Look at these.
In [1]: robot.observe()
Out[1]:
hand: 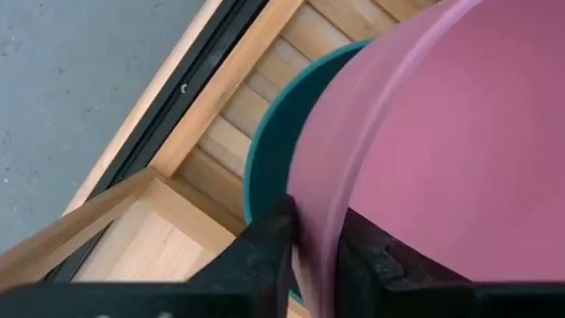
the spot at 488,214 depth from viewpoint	162 mm
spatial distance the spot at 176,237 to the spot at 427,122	183 mm
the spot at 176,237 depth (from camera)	245 mm
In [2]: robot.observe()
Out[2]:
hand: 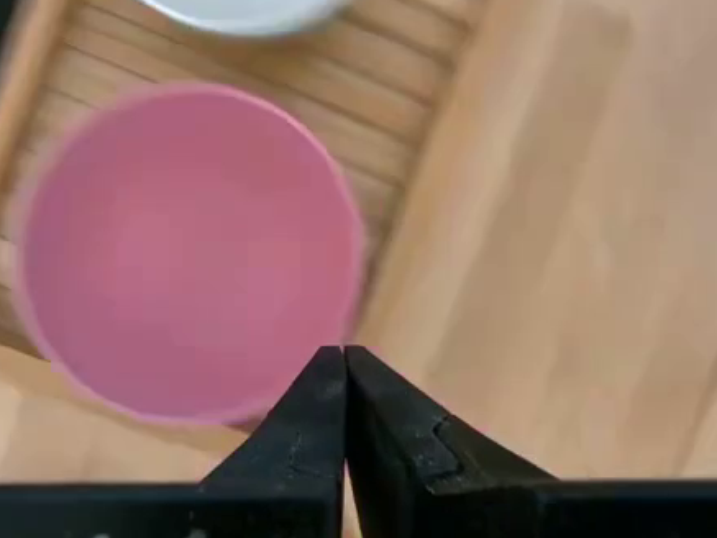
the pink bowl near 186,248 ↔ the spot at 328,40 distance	155 mm
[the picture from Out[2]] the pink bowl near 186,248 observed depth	264 mm
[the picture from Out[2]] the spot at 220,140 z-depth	257 mm
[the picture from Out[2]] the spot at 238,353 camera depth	251 mm
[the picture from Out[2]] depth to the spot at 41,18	277 mm
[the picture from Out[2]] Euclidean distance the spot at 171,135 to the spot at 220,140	24 mm
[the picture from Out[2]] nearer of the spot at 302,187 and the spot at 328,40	The spot at 302,187
